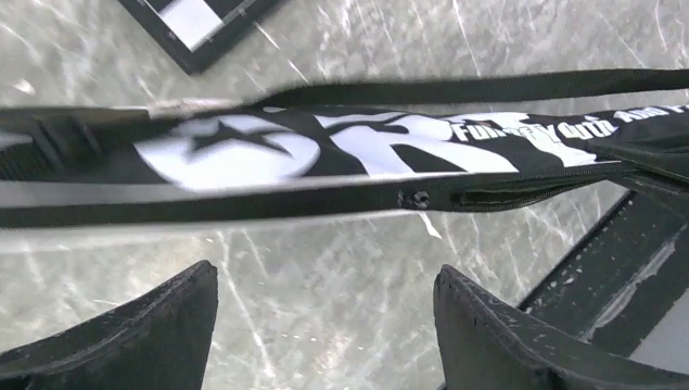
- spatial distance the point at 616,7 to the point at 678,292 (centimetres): 30.6
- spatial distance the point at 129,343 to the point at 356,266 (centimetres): 34.4
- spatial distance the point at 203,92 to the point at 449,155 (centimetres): 24.4
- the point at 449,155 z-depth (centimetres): 25.1
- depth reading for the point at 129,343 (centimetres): 8.5
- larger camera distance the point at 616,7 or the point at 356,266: point at 616,7
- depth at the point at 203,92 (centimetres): 40.5
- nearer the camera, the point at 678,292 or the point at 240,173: point at 240,173
